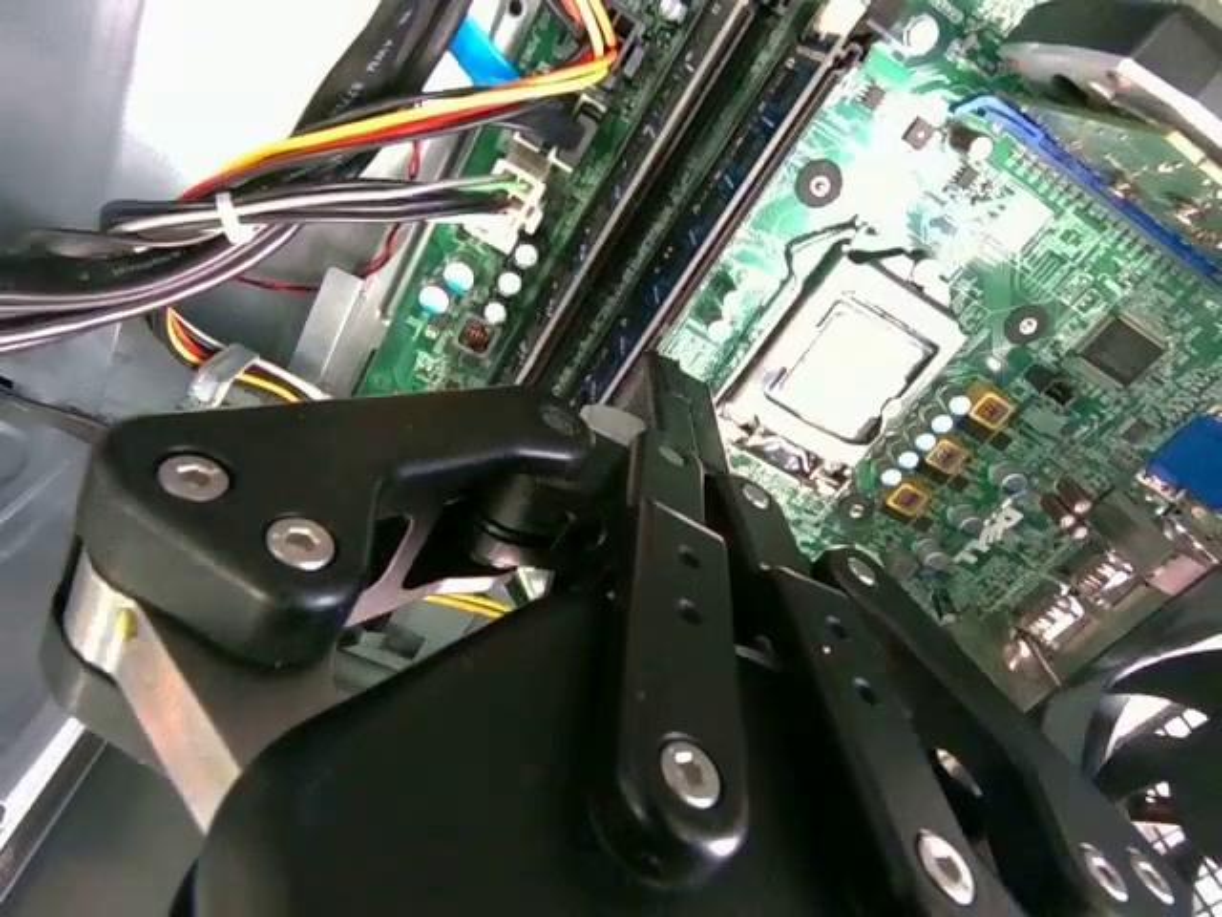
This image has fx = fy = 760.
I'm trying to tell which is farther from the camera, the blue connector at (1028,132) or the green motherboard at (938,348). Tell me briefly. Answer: The green motherboard, it's more distant.
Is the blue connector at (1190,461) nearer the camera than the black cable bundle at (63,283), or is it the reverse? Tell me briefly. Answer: The black cable bundle sits closer.
